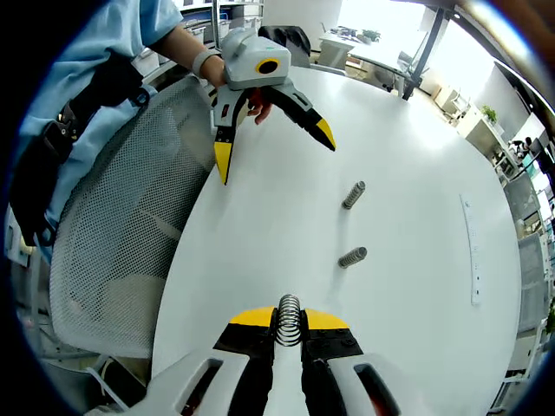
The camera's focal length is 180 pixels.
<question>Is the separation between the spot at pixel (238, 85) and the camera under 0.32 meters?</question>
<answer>yes</answer>
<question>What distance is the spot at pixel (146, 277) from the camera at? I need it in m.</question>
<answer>~0.193 meters</answer>
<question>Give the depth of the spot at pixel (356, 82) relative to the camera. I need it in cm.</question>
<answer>~50.8 centimeters</answer>
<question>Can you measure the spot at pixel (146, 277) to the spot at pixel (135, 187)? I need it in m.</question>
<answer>~0.129 meters</answer>
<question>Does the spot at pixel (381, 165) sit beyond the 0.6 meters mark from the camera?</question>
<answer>no</answer>
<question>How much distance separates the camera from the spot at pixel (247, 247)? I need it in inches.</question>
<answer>~9.4 inches</answer>
